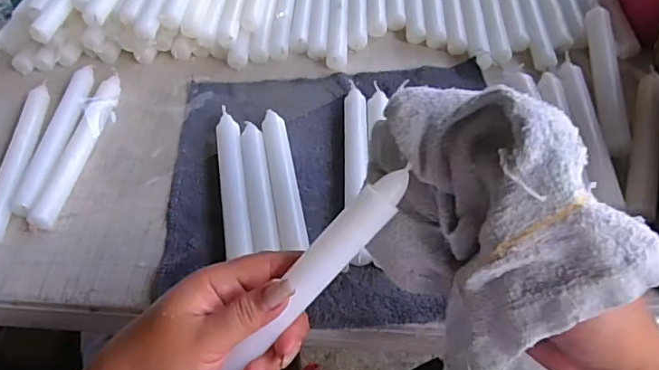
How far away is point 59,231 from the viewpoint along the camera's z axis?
1.416 feet

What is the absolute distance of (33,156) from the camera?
1.535 feet

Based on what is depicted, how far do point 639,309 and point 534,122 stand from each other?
0.11 metres

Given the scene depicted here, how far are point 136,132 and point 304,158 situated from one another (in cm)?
18.1

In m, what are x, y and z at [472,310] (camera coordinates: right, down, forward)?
(0.077, 0.069, 0.285)

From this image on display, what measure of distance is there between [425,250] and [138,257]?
24.7 cm

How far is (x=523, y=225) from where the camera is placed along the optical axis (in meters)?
0.24

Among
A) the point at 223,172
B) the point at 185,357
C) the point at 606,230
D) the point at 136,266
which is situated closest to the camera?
the point at 606,230

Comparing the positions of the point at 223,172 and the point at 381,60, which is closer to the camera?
the point at 223,172

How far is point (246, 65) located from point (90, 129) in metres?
0.18

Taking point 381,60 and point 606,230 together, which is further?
point 381,60

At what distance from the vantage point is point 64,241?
1.401ft

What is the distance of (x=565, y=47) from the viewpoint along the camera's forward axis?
1.911 feet

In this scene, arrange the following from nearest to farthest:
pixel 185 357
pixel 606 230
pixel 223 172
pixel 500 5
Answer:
pixel 606 230 → pixel 185 357 → pixel 223 172 → pixel 500 5

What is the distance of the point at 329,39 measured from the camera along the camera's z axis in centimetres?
58.9

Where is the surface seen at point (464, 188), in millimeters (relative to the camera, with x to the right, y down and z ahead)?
(70, 2, 276)

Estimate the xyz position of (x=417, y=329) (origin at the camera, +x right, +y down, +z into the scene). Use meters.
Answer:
(0.065, 0.109, 0.390)

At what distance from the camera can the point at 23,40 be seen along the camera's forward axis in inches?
21.95

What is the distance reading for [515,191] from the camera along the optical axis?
236 mm

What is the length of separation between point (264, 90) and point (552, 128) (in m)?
0.37

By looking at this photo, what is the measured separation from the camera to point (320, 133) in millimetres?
506

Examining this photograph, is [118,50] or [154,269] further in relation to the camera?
[118,50]

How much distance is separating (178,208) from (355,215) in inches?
8.88
